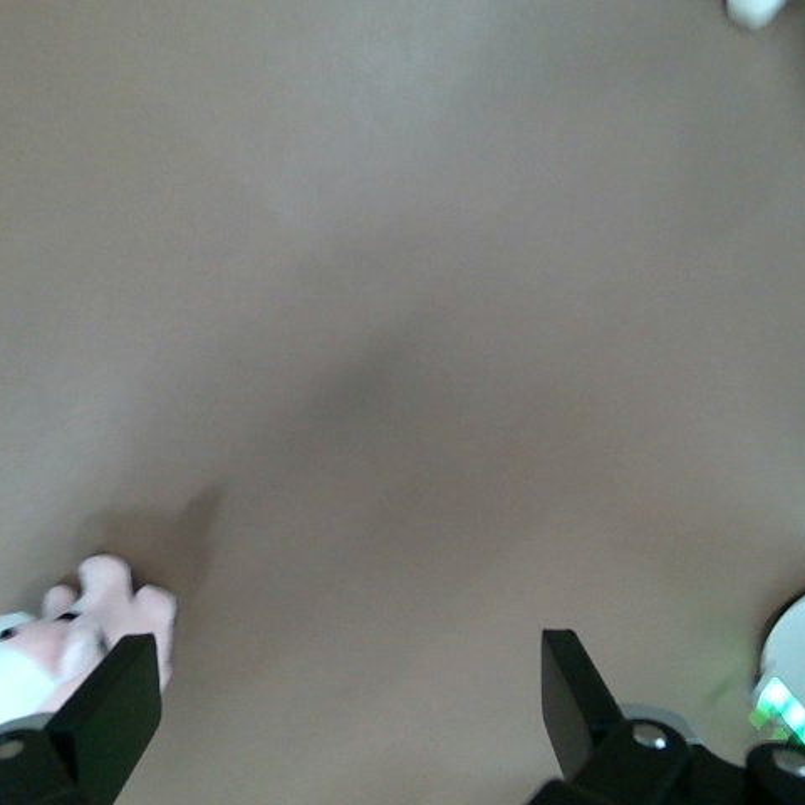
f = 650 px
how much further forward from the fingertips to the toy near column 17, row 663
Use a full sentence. The fingertips would come level with the toy near column 17, row 663 after a forward move of 11.1in.
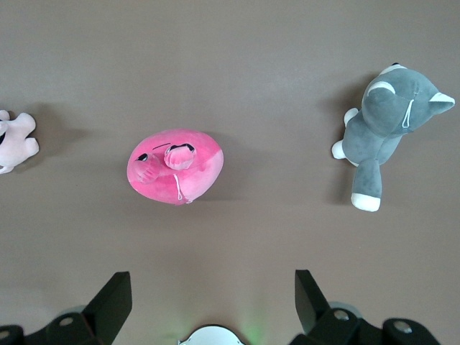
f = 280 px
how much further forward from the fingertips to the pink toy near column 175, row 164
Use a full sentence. The fingertips would come level with the pink toy near column 175, row 164 after a forward move of 11.2in.
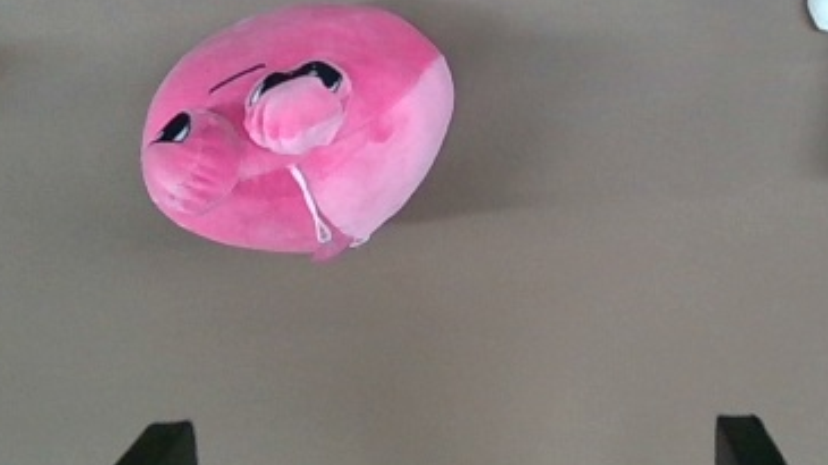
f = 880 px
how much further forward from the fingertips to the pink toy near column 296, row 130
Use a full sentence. The fingertips would come level with the pink toy near column 296, row 130 after a forward move of 10.2in.
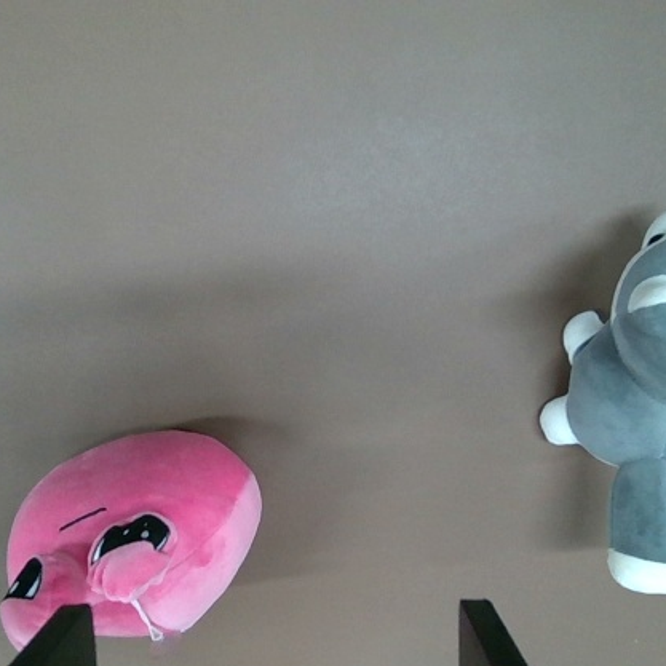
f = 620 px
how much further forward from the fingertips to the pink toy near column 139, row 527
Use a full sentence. The fingertips would come level with the pink toy near column 139, row 527 after a forward move of 7.8in.
